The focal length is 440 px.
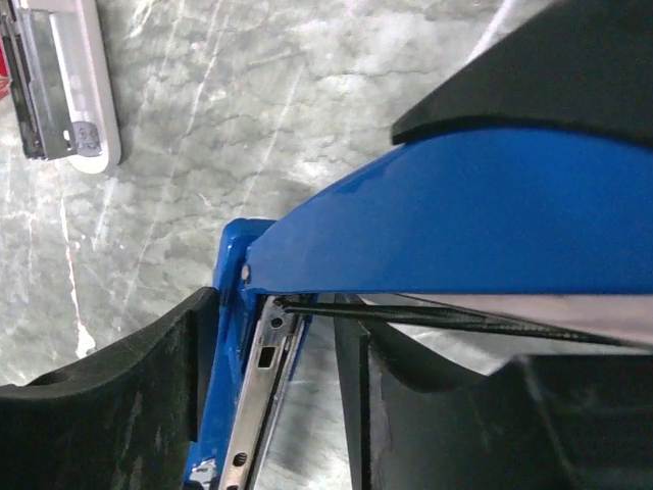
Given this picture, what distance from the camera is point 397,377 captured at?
0.072m

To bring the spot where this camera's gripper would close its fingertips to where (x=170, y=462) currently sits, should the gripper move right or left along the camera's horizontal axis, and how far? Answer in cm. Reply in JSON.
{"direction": "left", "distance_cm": 1.7}

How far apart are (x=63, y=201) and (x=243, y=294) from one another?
0.456ft

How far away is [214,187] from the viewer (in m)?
0.171

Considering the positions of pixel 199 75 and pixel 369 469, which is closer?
pixel 369 469

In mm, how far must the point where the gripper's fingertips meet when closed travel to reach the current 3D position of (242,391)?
35

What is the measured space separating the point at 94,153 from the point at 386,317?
0.142 meters

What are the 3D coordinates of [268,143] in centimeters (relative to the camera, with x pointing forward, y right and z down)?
(15.4, -2.0, -3.5)

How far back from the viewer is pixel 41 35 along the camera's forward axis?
0.151 metres

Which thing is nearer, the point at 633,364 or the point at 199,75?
the point at 633,364

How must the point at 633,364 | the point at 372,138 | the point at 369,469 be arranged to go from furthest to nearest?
the point at 372,138 → the point at 369,469 → the point at 633,364

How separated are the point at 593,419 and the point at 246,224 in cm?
11.9

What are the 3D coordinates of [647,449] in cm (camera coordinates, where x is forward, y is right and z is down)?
(3.3, 2.2, 1.4)

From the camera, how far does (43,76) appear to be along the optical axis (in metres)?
0.154

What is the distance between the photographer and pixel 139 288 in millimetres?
214

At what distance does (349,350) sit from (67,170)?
0.175 meters

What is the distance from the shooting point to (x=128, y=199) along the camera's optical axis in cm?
19.5

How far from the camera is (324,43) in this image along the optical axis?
0.133 metres

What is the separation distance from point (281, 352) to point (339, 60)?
0.309 feet

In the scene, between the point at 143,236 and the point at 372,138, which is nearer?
the point at 372,138

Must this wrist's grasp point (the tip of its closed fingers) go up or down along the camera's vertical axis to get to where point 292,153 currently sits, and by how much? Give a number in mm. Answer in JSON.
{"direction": "up", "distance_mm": 49}

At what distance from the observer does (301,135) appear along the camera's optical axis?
0.147 m

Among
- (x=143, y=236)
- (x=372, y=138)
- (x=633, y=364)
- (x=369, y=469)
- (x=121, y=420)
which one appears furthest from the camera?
(x=143, y=236)

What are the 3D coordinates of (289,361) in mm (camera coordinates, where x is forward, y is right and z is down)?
(151, -13, 40)

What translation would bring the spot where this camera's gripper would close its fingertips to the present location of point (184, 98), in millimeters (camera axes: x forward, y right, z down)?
(14, -36, -73)

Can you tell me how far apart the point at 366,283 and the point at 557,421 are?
0.132ft

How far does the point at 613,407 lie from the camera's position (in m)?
0.035
